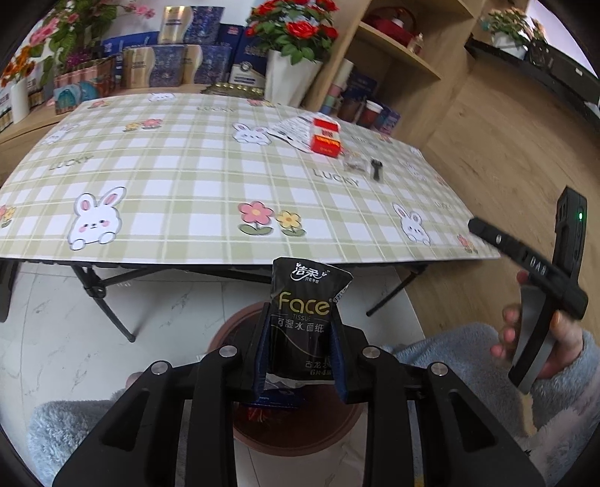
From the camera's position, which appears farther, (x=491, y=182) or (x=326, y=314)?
(x=491, y=182)

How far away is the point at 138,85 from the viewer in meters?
0.511

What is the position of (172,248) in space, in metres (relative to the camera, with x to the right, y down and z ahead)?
(-0.122, -0.001, 0.200)

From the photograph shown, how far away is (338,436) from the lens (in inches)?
10.07

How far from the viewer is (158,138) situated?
302 mm

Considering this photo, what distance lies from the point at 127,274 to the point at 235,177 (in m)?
0.245

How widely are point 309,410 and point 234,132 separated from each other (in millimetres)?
561

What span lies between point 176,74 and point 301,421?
1046 millimetres

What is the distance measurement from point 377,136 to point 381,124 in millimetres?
227

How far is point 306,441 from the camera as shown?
25.8 centimetres

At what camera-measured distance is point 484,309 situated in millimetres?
603

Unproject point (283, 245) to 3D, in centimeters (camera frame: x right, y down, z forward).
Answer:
(-1.6, -0.4, 24.9)

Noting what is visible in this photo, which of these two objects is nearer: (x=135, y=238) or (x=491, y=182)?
(x=135, y=238)

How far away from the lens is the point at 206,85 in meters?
0.638

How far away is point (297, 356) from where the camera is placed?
100 mm

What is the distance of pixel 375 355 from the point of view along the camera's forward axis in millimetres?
72

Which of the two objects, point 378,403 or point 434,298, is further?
point 434,298
